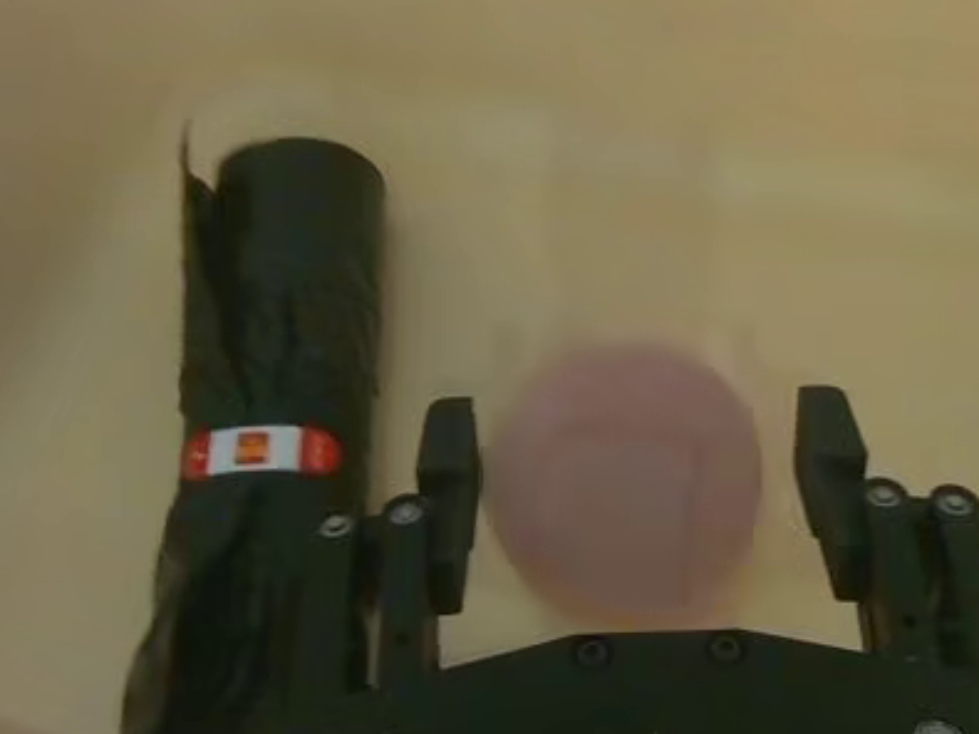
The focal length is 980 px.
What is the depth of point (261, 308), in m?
0.238
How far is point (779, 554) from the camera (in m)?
0.233
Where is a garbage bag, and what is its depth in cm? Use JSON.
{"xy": [283, 236], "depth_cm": 24.8}
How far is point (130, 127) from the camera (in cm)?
29.3
